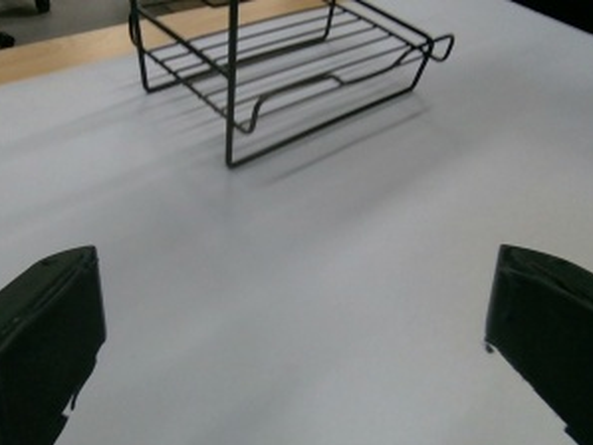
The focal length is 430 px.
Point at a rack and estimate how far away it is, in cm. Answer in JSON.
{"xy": [270, 70], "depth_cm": 36.9}
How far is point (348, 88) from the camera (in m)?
0.360
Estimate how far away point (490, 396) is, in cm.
19.0
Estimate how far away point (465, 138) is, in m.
0.327
